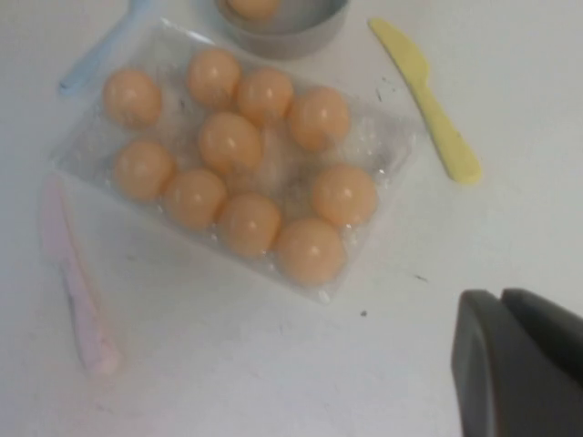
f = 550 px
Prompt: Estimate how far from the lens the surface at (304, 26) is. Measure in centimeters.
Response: Its depth is about 46.4 cm.

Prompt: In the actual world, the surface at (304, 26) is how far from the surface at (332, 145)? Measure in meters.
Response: I'd say 0.123 m.

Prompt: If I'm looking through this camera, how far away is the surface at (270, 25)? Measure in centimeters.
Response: About 46.4 cm from the camera.

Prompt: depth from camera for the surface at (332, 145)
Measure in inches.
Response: Estimated at 16.0 in.

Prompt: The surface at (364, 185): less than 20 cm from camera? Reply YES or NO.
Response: NO

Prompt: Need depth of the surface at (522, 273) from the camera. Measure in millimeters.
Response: I'd estimate 384 mm.

